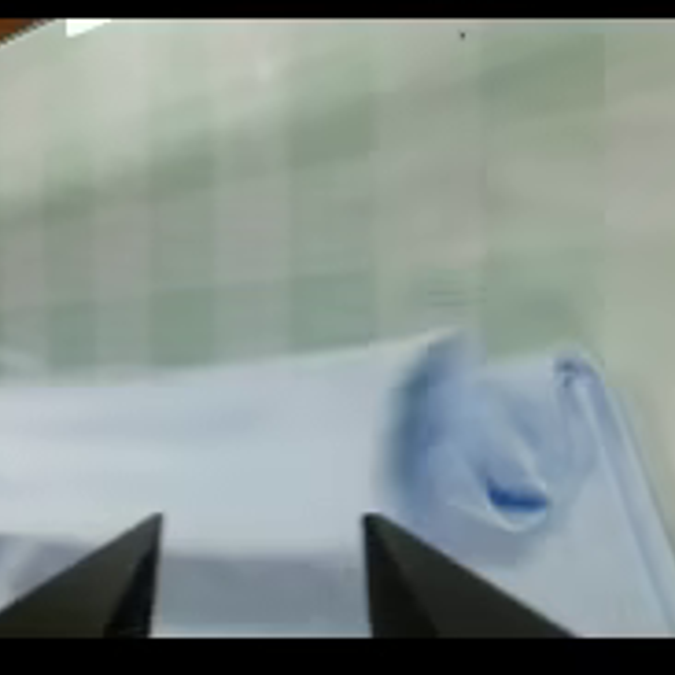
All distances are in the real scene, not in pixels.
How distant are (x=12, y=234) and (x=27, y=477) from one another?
12.6cm

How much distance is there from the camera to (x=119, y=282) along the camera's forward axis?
375mm

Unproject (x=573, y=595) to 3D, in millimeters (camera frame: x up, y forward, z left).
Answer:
(-77, 256, -70)

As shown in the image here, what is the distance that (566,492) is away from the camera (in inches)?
10.15

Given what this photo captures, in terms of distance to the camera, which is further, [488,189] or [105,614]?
[488,189]

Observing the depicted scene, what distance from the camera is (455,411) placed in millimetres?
281

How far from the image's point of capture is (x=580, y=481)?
255mm

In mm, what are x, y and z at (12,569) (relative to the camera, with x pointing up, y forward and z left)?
(-124, 432, 172)

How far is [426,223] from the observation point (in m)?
0.286

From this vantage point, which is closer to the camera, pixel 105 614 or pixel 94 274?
pixel 105 614

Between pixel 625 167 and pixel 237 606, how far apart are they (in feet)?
0.711

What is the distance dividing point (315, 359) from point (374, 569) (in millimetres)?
139

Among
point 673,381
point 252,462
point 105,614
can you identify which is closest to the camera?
point 105,614

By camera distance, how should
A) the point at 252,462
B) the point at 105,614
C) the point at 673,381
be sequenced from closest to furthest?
1. the point at 105,614
2. the point at 673,381
3. the point at 252,462

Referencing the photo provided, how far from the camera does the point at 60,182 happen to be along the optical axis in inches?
15.72

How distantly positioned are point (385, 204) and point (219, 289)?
82 millimetres

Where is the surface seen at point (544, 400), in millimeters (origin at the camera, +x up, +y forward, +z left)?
(-19, 262, -62)

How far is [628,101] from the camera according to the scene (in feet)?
0.818

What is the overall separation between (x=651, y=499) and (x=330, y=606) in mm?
124

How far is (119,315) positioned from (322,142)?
128 millimetres

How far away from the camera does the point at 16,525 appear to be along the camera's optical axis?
0.429 metres

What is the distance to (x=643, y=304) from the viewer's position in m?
0.247

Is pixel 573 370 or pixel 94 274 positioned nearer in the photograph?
pixel 573 370
